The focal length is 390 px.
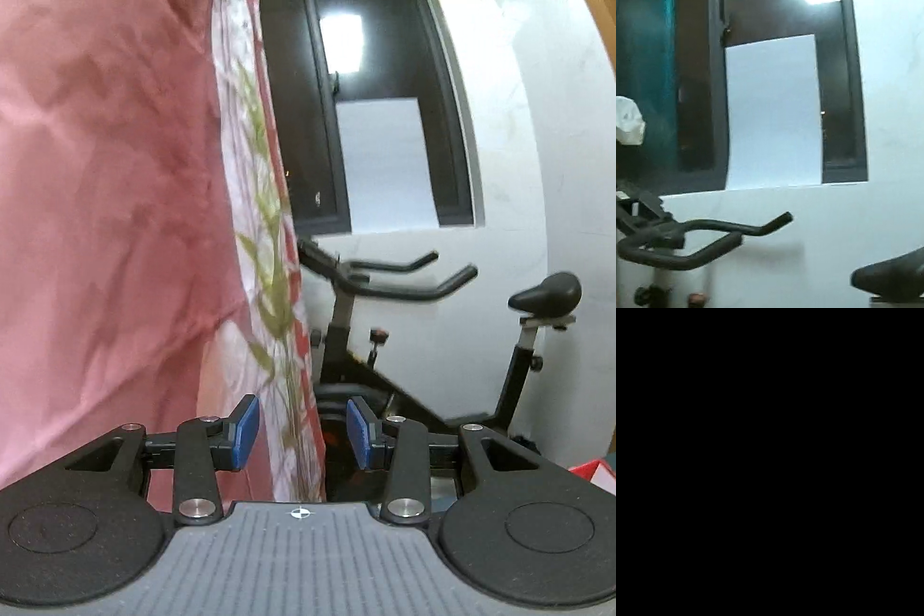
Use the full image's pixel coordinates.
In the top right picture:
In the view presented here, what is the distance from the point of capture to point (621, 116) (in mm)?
1464

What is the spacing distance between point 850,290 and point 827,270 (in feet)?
0.308

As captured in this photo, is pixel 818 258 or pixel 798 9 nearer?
pixel 818 258

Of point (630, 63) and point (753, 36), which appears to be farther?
point (630, 63)

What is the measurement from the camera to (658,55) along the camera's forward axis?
5.482 ft

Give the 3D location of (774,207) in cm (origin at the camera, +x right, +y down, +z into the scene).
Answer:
(1.3, 17.0, 125.1)

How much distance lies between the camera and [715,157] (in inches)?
58.74

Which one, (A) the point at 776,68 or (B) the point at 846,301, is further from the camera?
(A) the point at 776,68

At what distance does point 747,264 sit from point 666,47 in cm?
99.6

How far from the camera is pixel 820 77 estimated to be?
1.393m

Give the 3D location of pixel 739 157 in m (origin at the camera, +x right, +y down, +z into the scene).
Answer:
(-0.112, 0.012, 1.457)

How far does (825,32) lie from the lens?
1398 millimetres

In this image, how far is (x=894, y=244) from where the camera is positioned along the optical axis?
3.710 feet

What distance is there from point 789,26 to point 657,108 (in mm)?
635

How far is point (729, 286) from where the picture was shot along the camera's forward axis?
4.185 feet

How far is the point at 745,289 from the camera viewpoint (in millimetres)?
1258

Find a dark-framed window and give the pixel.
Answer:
(763, 7)

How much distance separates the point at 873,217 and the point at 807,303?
0.343m
